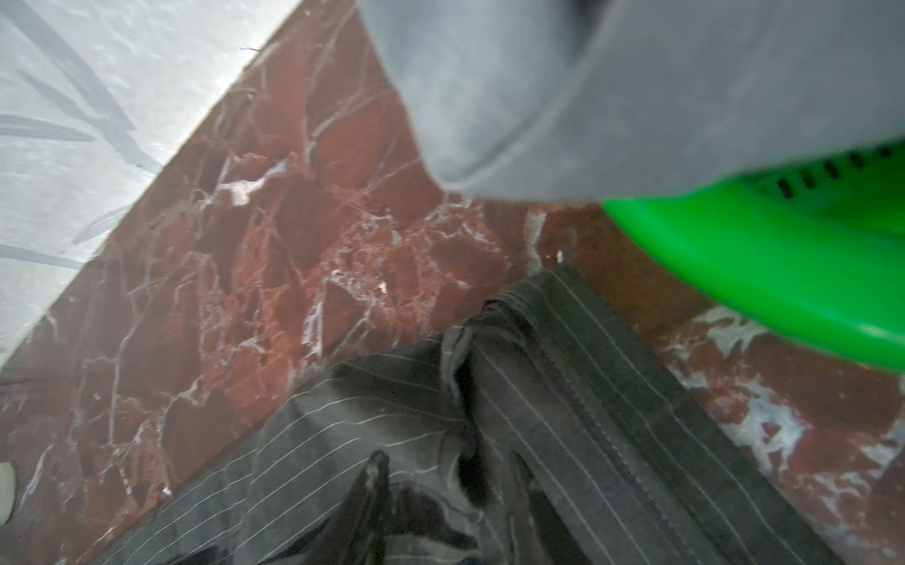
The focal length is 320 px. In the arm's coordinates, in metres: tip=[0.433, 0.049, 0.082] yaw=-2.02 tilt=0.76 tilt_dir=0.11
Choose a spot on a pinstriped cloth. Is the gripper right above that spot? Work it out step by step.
Pinstriped cloth: at (529, 415)
Where the gripper would land: (488, 426)
Error right in the picture ≈ 0.017 m
Error up in the picture ≈ 0.006 m
Picture right, in the arm's axes = (cos(yaw), sin(yaw)) = (cos(-2.02), sin(-2.02)) = (-0.434, -0.901)
Picture up, in the arm's axes = (-sin(yaw), cos(yaw)) = (0.901, -0.434)
Move = error right × picture right + error up × picture up = 0.017 × (-0.434, -0.901) + 0.006 × (0.901, -0.434) = (-0.002, -0.018) m
Target = tip + move = (0.433, 0.049) + (-0.002, -0.018) = (0.431, 0.031) m
Length of the move = √((-0.002)² + (-0.018)²) = 0.018 m
Lined up (within 0.02 m)? 0.018 < 0.02, so yes
